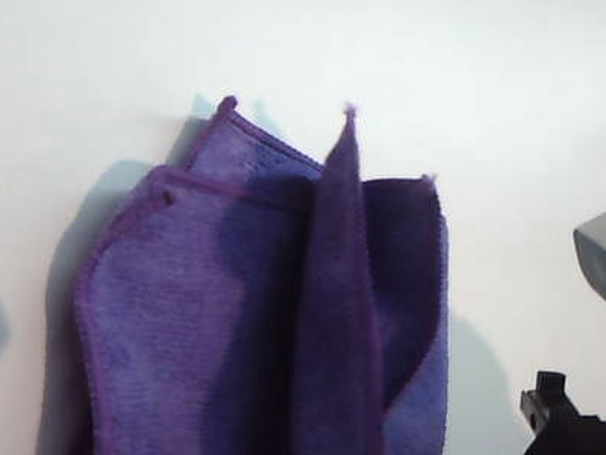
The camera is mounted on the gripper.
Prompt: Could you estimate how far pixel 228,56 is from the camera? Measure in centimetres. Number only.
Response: 26.2

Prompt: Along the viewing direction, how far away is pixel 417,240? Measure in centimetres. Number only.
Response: 23.5

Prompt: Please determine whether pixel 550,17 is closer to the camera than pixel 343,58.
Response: no

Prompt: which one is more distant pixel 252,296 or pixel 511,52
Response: pixel 511,52

